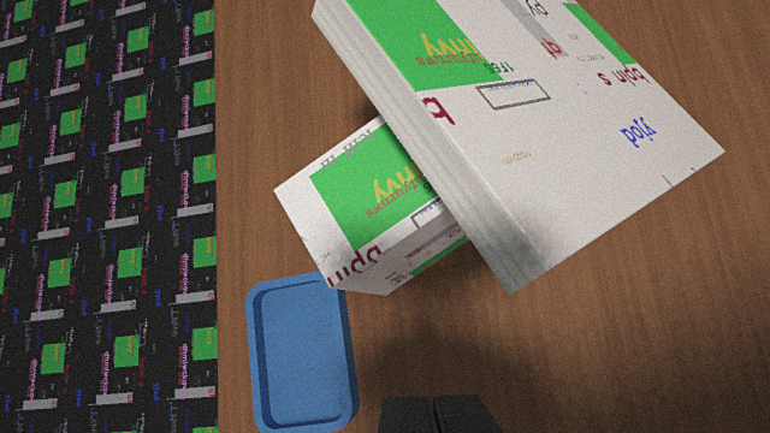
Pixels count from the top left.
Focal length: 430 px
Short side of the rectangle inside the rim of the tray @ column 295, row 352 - 45 millimetres
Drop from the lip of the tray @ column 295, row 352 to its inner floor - 10 millimetres
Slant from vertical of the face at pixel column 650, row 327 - 90 degrees
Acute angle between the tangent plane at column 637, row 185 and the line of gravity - 46 degrees
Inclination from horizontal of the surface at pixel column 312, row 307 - 0 degrees
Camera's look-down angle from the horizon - 73 degrees
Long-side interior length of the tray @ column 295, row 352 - 71 millimetres
